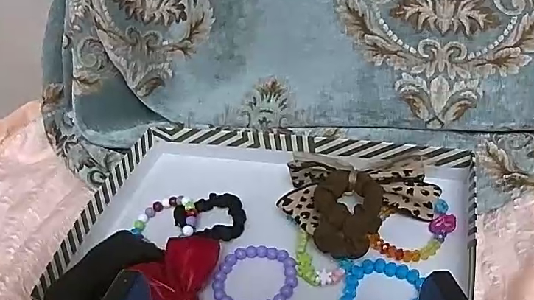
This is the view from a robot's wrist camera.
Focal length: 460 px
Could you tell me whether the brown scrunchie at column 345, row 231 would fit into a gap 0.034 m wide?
Nope.
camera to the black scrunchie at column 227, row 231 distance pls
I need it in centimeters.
Approximately 38.5 cm.
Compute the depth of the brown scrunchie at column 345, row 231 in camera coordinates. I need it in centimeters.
Approximately 34.2 cm.
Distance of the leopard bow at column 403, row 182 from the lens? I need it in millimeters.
Approximately 376 mm.
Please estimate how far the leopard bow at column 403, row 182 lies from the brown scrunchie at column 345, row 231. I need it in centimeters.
Approximately 7.4 cm.
